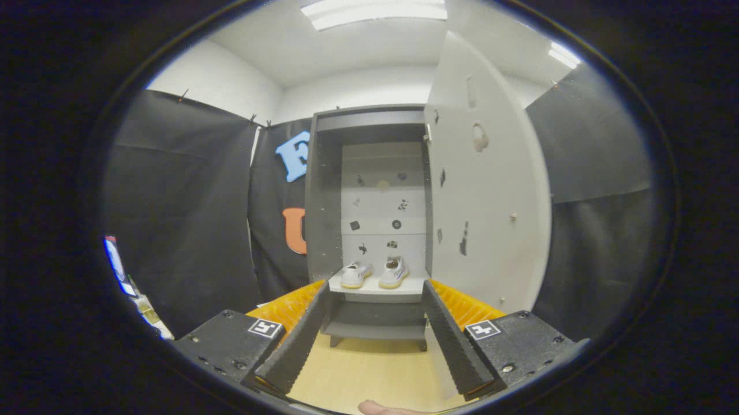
- Could you tell me how far apart the point at <438, 151> and the point at <342, 254> really are? No need to be exact. Tell me briefly.
- Around 59 centimeters.
- i need the depth for the point at <396, 249>
No need to be exact. Tell me briefly.
- 75 centimeters.
- What is the direct line distance between the point at <291, 112> and the point at <250, 178>? No need to be exact. Answer in a sentence.
- It's about 97 centimeters.
- Does the point at <342, 254> lie beyond 40 centimeters of the camera?
- yes
- What's the depth of the point at <329, 148> in this frame? No need to be exact. Answer in a sentence.
- The camera is 63 centimeters from the point at <329, 148>.
- Are the camera and the point at <355, 153> less than 60 centimeters apart?
- no
- How far back from the lens is the point at <438, 151>? No need to be exact. Answer in a sentence.
- The depth is 39 centimeters.
- how far the point at <396, 249> from the point at <329, 148>
No need to be exact. Tell me briefly.
- About 52 centimeters.
